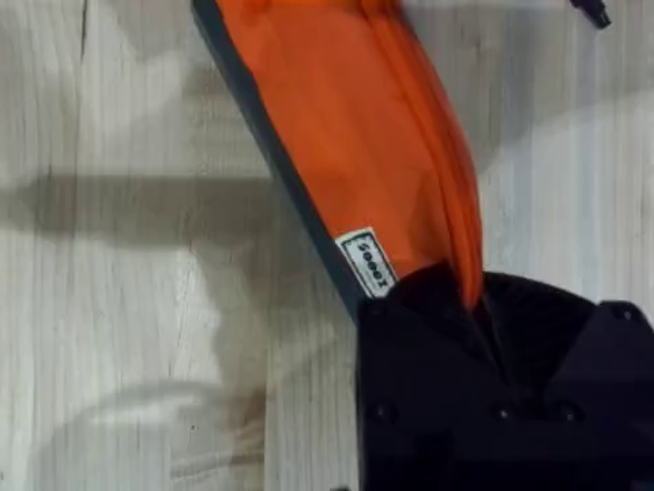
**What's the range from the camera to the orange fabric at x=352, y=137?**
Approx. 19.3 cm

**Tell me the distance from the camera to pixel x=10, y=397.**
Approx. 22.7 cm

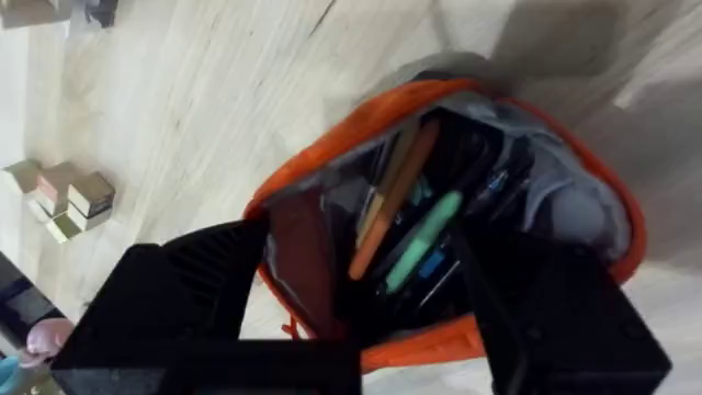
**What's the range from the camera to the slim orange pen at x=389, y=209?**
Approx. 23.1 cm

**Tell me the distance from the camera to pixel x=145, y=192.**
Approx. 40.8 cm

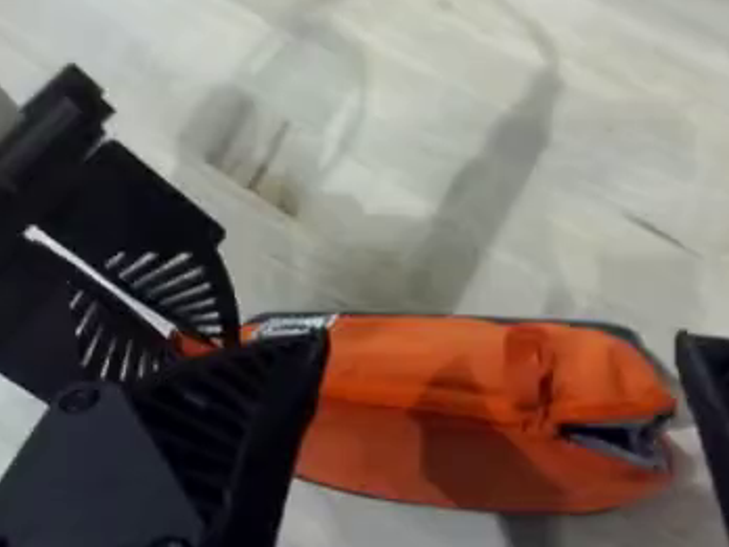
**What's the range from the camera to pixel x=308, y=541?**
Approx. 39.3 cm

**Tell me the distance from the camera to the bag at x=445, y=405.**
Approx. 27.3 cm

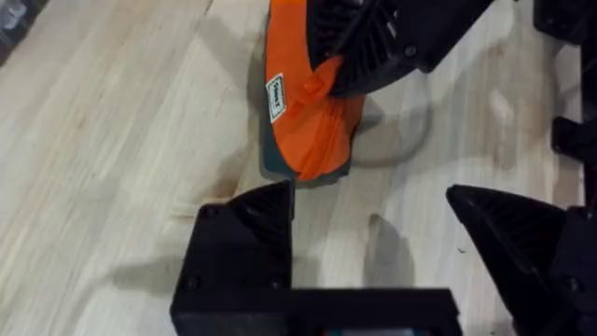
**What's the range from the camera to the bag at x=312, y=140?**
Approx. 23.7 cm

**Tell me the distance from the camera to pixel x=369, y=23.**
Approx. 18.3 cm

